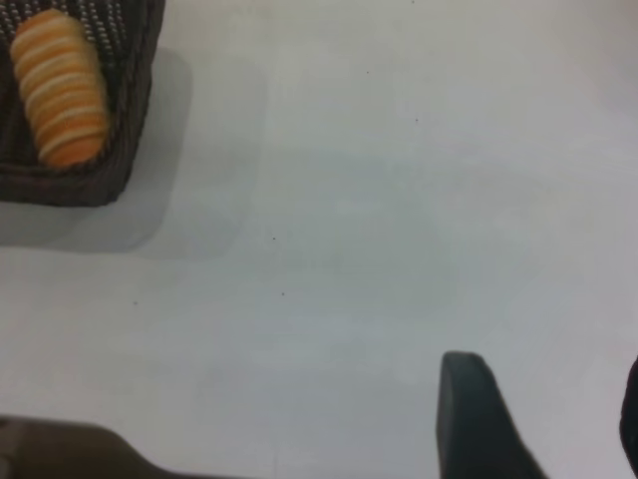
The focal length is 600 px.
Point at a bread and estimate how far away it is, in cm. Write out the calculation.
Position in the image: (56, 64)
Edge pixels: (22, 98), (101, 76)
Apparent size = √((101 − 22)² + (98 − 76)²) = 82 px
Real size ≈ 6.1 cm
Distance = focal length × real size ÷ apparent size = 600 × 6.1 ÷ 82 = 44.6 cm
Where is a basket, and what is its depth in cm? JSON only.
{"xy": [123, 27], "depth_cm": 50.2}
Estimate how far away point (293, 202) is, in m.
0.48
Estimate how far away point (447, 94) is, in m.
0.53
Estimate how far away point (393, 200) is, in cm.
48.6
